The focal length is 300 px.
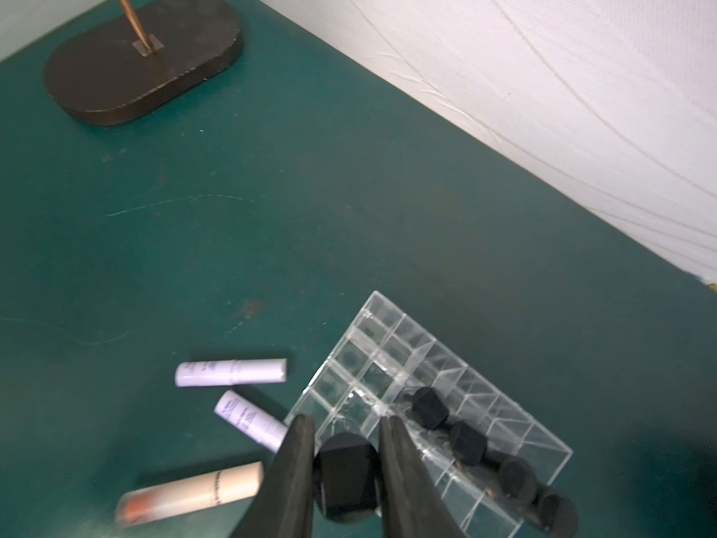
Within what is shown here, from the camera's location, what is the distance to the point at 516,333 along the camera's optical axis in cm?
28.8

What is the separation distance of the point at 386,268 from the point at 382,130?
0.161 m

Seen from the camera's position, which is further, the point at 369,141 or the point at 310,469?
the point at 369,141

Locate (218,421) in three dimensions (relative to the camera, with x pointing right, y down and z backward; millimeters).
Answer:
(-109, 111, -231)

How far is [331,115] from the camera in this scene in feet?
1.149

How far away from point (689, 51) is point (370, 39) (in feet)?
0.952

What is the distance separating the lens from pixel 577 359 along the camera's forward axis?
28.8cm

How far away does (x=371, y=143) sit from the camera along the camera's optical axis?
1.127 feet

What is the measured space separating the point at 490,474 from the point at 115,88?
44.7 centimetres

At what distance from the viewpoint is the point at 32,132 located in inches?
11.49

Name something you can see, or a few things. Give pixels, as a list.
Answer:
- clear organizer [408, 369]

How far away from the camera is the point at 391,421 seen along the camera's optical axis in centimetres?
8.8

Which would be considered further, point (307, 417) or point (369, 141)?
point (369, 141)

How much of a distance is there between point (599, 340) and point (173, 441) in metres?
0.376

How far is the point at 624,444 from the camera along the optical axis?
0.267 meters

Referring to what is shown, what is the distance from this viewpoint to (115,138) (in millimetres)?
302

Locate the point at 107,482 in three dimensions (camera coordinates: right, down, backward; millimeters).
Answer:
(-181, 143, -208)
